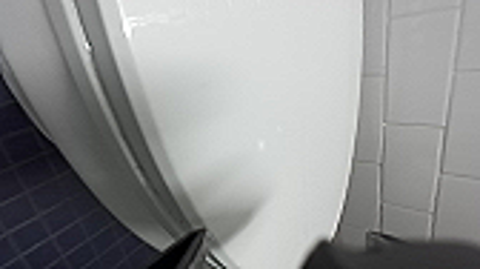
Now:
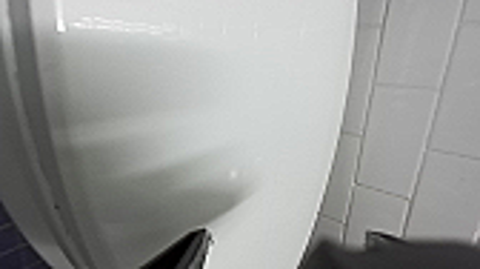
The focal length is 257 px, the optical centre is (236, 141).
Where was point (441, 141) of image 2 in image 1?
[469, 60]
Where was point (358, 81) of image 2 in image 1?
[372, 19]
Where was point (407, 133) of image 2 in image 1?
[431, 60]
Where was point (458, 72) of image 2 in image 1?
out of view
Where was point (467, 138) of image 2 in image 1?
out of view
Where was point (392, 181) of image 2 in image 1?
[423, 112]
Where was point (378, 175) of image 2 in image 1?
[407, 110]
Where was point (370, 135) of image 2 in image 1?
[392, 72]
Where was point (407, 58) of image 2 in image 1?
out of view
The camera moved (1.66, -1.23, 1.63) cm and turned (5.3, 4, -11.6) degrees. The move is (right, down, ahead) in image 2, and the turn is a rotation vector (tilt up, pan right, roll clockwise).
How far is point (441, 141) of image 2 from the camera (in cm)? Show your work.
Same point in image 1: (469, 60)
Lens distortion: small
Corrected for the turn = (469, 60) rotated by (-5.3, -4, 11.6) degrees = (443, 132)
Parallax in y = 132 - 141 = -9 px, too small to triangulate
Estimated depth: about 34.3 cm
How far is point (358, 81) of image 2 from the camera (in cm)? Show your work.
Same point in image 1: (372, 19)
Lens distortion: small
Corrected for the turn = (372, 19) rotated by (-5.3, -4, 11.6) degrees = (364, 76)
Parallax in x = 364 - 358 = 6 px, too small to triangulate
Estimated depth: about 39.2 cm
